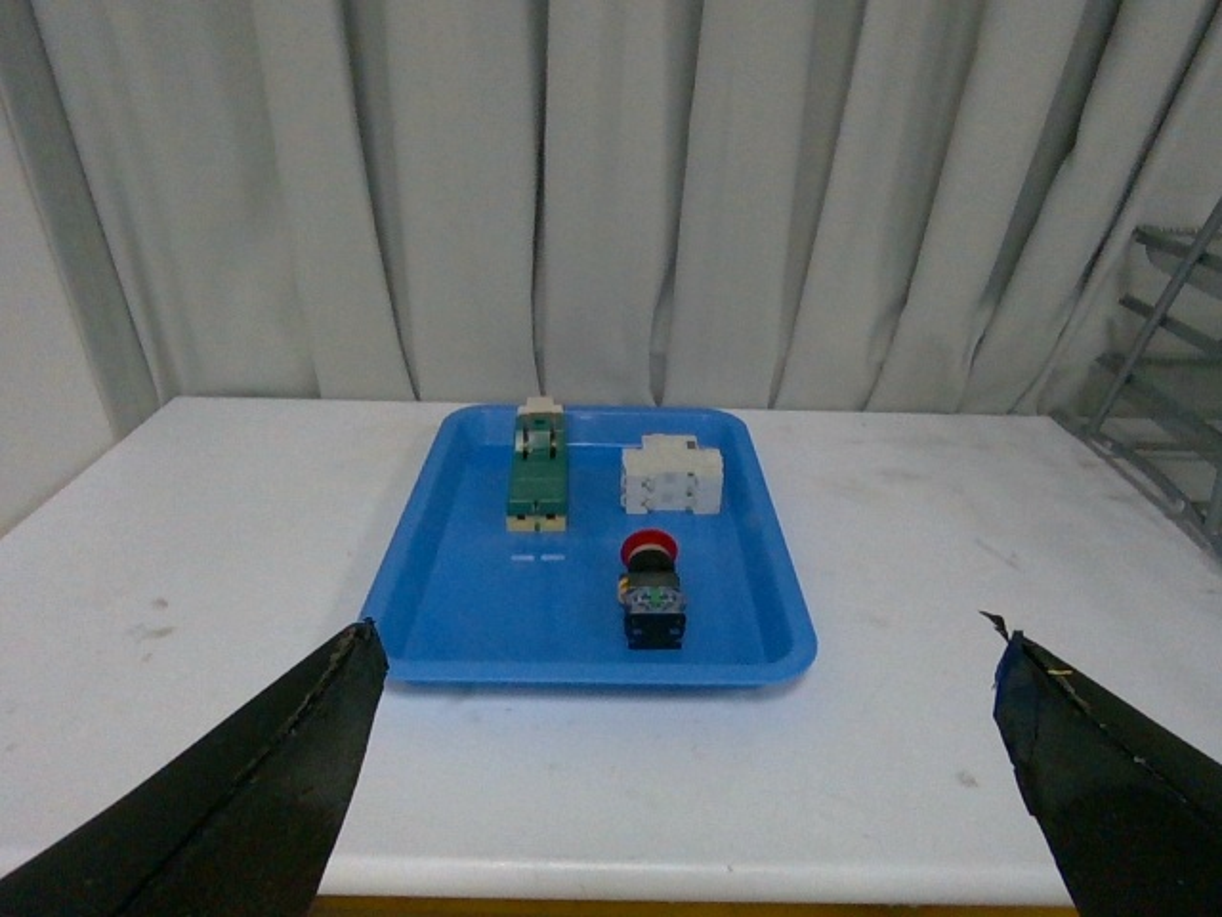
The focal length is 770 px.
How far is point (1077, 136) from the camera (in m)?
0.591
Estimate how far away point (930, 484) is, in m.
0.638
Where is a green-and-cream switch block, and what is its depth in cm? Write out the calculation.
Position in the image: (541, 467)
Edges: (512, 465), (568, 465)
Apparent size = 568 - 512 = 56 px
True size: about 4.3 cm
Distance = focal length * true size / apparent size = 770 * 4.3 / 56 = 59.1 cm
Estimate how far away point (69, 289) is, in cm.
63.9
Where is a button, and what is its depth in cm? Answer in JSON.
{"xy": [653, 591], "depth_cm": 46.1}
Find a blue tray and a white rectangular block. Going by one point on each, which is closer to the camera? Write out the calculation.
Blue tray: at (451, 602), depth: about 49.4 cm
White rectangular block: at (669, 478), depth: about 57.8 cm
Depths: 49.4 < 57.8
Answer: blue tray
